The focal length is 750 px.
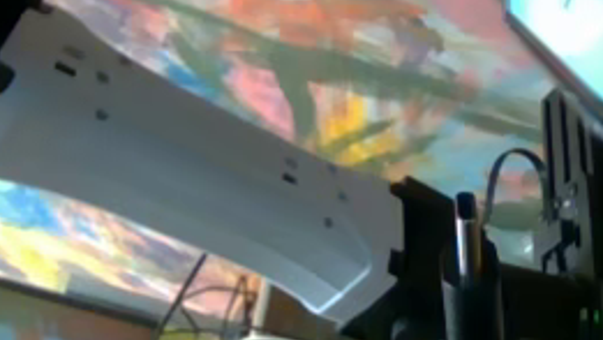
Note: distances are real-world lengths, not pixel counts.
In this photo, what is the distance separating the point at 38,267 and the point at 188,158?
5.870 feet

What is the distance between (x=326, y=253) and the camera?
35.9 cm

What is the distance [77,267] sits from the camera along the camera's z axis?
6.490 feet

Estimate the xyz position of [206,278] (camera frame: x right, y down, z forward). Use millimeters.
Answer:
(-214, 257, 1894)

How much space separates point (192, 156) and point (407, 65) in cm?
82.7

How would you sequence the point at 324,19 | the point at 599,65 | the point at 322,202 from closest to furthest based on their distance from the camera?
1. the point at 599,65
2. the point at 322,202
3. the point at 324,19

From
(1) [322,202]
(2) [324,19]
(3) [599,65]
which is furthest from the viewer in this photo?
(2) [324,19]

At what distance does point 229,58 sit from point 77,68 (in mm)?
869

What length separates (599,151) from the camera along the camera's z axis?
47.2 centimetres

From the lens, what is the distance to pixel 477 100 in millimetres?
1158

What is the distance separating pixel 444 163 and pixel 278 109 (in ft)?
0.99

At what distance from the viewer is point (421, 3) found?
1015mm

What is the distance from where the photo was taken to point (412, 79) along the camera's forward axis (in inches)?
45.34

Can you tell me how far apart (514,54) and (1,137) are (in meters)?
0.87

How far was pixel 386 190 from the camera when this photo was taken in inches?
15.28

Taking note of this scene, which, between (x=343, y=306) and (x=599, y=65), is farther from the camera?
(x=343, y=306)

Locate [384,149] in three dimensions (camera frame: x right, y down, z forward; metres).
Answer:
(0.148, -0.037, 1.309)

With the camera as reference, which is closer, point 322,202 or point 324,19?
point 322,202

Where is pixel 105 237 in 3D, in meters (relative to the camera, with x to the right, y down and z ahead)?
(-0.424, 0.146, 1.808)

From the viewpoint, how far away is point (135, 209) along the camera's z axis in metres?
0.34

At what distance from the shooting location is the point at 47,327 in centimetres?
162.4

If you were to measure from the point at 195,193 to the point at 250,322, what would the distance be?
1294 millimetres
